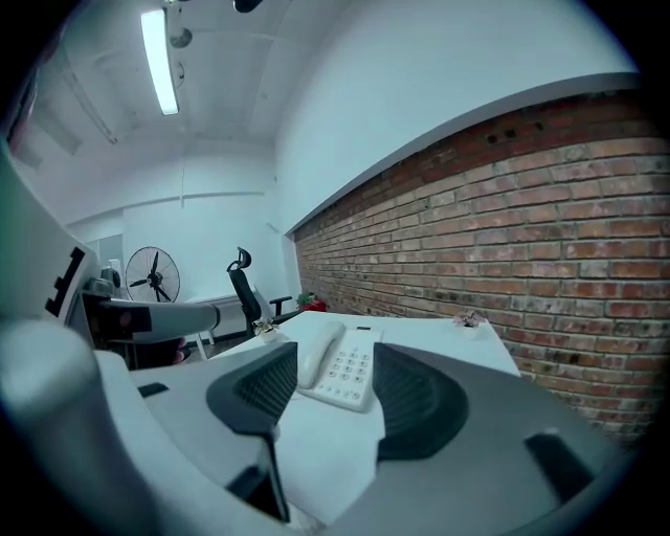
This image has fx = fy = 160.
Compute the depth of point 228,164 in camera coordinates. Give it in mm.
1860 mm
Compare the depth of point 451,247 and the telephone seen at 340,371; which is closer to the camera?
the telephone seen at 340,371
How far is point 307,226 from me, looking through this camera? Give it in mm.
1771 mm
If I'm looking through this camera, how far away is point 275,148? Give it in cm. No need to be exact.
211 cm
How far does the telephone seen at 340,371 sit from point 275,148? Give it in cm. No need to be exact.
296 cm
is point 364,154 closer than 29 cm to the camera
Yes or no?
no
